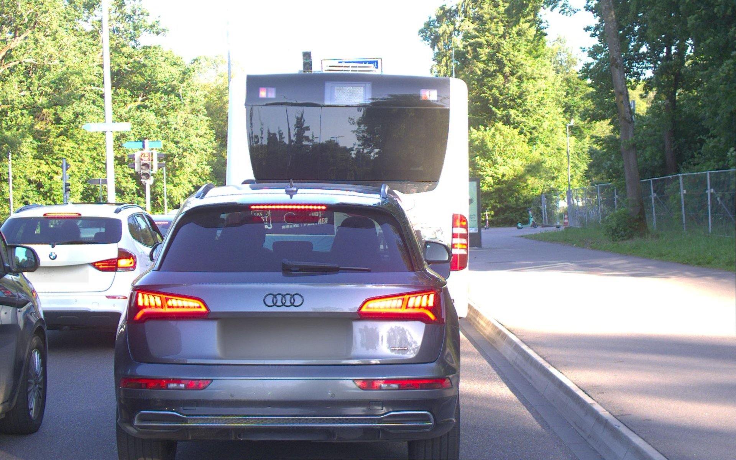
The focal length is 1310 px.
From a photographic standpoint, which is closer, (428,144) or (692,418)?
(692,418)

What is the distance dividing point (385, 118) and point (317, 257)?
22.2ft

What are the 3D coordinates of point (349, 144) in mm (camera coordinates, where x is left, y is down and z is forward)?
(158, -811, 13306)

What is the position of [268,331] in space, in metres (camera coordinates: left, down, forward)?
(0.48, 0.53, 6.55)

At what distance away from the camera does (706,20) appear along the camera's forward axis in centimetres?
3938

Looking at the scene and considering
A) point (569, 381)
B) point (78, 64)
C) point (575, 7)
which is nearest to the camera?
point (569, 381)

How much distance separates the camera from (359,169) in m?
13.3

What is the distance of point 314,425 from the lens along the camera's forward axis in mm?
6538

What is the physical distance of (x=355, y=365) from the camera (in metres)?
6.57

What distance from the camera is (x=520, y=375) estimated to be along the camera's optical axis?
11.8m

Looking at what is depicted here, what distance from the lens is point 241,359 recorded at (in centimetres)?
655

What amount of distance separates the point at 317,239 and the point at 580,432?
318 centimetres

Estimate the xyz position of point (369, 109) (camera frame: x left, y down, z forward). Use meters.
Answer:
(-0.04, -1.17, 13.29)

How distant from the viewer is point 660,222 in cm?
4607

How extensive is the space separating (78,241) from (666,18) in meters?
35.2

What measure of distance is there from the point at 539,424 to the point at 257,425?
334 cm

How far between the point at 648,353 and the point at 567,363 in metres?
0.93

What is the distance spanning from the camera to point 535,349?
40.8 ft

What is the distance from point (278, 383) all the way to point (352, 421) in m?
0.41

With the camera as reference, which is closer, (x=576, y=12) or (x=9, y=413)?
(x=9, y=413)

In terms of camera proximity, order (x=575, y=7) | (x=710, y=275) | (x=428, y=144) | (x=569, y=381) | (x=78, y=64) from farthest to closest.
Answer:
1. (x=78, y=64)
2. (x=575, y=7)
3. (x=710, y=275)
4. (x=428, y=144)
5. (x=569, y=381)

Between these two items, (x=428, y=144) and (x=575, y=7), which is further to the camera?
(x=575, y=7)

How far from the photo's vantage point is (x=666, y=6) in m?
44.5
